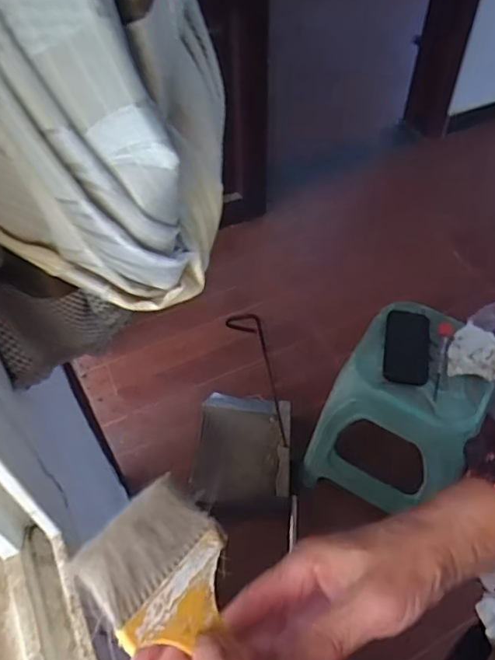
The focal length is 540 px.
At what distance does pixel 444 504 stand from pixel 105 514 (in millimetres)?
935

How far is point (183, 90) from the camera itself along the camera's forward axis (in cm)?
31.1

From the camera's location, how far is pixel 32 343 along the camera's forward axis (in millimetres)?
387

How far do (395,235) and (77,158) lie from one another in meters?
1.895

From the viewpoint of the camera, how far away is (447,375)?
3.331 feet

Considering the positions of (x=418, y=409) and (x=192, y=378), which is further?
(x=192, y=378)

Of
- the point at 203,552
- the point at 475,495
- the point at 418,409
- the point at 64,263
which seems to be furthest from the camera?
the point at 418,409

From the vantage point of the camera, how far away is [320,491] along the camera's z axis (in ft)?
4.868

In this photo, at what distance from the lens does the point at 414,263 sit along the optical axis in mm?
1905

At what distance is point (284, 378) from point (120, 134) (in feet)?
4.300

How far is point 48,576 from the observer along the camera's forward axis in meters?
0.359

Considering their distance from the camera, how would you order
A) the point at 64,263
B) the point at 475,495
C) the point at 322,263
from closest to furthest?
the point at 64,263 → the point at 475,495 → the point at 322,263

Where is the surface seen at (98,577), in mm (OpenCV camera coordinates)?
(-59, 99, 219)

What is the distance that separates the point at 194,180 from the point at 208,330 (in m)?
1.367

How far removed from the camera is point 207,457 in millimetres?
1354

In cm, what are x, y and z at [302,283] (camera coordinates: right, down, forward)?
(18.9, -15.9, 184.0)

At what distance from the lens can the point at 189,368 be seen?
167.6 cm

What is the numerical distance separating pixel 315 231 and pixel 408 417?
1118 millimetres

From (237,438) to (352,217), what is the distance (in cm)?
103.9

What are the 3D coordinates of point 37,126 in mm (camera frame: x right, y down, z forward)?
(-81, -79, 210)

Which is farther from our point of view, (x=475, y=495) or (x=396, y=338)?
(x=396, y=338)

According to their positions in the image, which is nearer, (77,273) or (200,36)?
(77,273)

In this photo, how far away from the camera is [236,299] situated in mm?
1743
